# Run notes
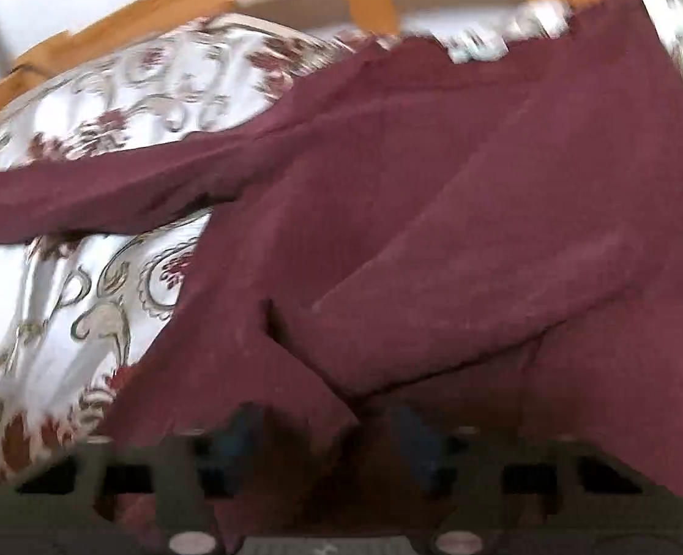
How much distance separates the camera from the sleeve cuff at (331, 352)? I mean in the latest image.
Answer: 19.1cm.
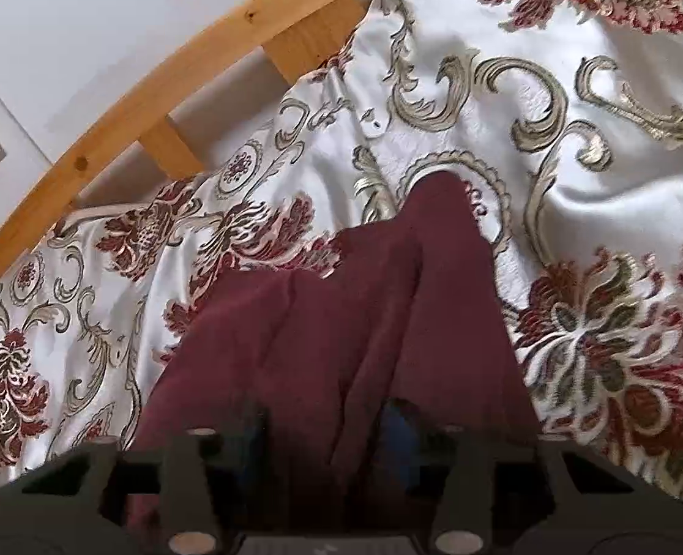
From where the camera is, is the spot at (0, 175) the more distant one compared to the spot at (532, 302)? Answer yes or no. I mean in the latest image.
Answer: Yes.
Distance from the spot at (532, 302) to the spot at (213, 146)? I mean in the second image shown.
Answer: 45.7cm.
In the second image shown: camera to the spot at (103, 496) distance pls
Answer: 6.3cm.
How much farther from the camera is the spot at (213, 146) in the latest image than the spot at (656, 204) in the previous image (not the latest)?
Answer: 35.1cm.
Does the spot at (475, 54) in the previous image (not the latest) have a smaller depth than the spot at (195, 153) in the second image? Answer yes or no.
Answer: Yes.
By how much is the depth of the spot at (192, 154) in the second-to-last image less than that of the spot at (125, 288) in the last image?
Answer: 12.5cm.
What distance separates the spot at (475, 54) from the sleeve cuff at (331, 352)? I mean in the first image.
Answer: 28.7cm.
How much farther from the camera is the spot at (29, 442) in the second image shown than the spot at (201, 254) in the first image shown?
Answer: 5.7cm.
